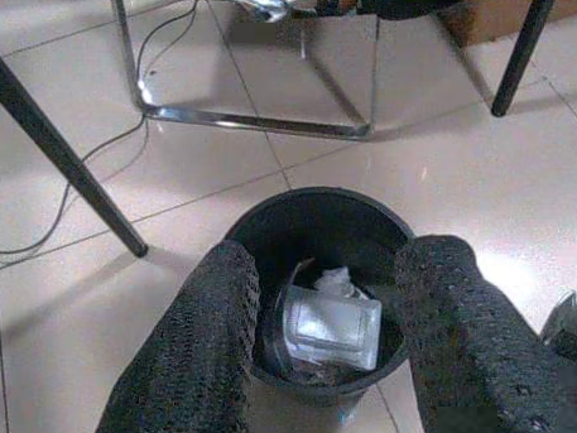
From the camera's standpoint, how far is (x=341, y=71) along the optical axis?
1.040m

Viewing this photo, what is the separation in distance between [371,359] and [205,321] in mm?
684

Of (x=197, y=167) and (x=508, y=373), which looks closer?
(x=508, y=373)

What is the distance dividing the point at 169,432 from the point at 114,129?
1019mm

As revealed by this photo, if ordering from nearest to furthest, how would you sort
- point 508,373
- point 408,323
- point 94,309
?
point 508,373, point 408,323, point 94,309

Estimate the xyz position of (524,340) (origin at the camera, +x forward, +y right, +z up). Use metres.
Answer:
(0.066, 0.030, -0.016)

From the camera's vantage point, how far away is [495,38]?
1.048m

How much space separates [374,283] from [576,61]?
25.49 inches

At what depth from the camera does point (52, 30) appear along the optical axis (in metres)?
1.132

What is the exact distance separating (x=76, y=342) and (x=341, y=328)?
1.396 feet

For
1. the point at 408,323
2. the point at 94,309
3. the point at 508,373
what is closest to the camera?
the point at 508,373

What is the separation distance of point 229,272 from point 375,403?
72.9cm

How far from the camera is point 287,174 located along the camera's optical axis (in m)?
0.941

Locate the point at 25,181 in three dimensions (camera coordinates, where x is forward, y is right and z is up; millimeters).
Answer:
(952, -491, 66)

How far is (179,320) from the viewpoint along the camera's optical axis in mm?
73

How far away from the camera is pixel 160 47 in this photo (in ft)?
3.586

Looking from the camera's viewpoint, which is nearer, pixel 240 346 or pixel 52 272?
pixel 240 346

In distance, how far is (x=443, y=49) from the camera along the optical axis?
3.418 ft

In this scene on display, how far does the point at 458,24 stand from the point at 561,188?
15.08 inches

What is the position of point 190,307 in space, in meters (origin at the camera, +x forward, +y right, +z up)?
(0.076, -0.015, -0.013)

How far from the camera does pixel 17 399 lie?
2.554ft

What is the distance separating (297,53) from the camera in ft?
3.499

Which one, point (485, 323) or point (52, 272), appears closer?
point (485, 323)
